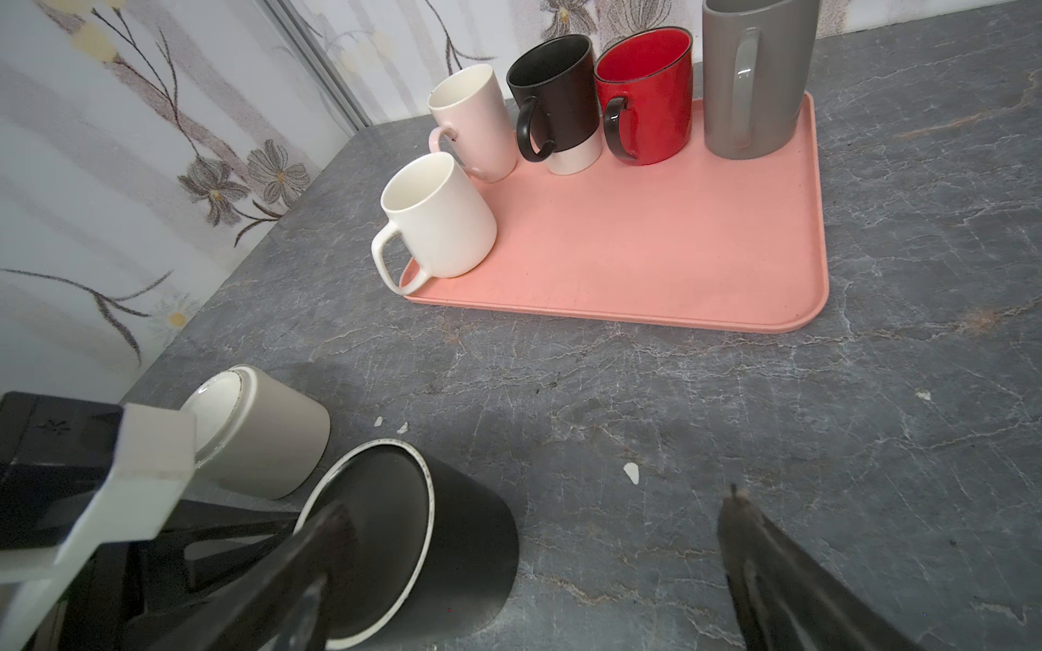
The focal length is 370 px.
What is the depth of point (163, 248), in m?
0.56
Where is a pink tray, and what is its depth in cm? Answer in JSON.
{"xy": [689, 240], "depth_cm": 31.1}
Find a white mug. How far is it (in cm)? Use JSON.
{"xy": [436, 209], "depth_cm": 32.9}
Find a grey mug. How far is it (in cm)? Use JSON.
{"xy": [757, 34], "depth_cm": 25.8}
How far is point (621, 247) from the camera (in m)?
0.33
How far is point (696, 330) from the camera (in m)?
0.27
